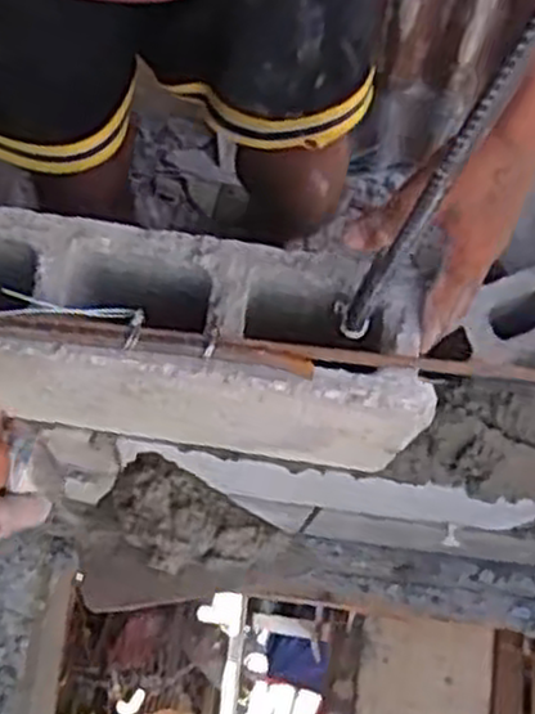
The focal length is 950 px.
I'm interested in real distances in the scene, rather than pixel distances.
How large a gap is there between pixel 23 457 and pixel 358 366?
21.5 cm

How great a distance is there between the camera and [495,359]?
1130mm

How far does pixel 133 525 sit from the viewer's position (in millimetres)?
520

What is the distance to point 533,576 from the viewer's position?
1223 millimetres

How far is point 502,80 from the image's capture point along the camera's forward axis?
1.152ft

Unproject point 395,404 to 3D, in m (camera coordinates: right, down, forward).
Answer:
(0.080, 0.030, 0.599)

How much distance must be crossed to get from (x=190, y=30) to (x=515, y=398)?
0.39m

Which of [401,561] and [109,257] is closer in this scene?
[109,257]

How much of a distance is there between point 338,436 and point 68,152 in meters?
0.29

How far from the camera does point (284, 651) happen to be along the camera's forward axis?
8.602 feet

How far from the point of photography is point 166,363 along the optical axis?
58.2 cm

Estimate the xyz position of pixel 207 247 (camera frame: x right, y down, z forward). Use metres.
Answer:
(-0.039, -0.070, 0.610)

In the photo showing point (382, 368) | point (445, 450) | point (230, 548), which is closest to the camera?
point (230, 548)

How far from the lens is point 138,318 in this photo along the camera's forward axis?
57.3 cm

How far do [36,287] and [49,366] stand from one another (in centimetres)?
5.1

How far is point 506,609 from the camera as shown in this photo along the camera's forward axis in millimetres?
1305

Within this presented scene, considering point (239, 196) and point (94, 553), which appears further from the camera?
point (239, 196)

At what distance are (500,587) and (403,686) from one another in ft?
1.23

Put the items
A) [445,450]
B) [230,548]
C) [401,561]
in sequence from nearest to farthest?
[230,548], [445,450], [401,561]

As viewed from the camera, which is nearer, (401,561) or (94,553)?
(94,553)

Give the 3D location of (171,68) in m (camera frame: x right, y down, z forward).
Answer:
(-0.069, -0.208, 0.688)

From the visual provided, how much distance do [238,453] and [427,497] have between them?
0.20 m

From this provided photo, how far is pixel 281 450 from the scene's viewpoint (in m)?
0.75
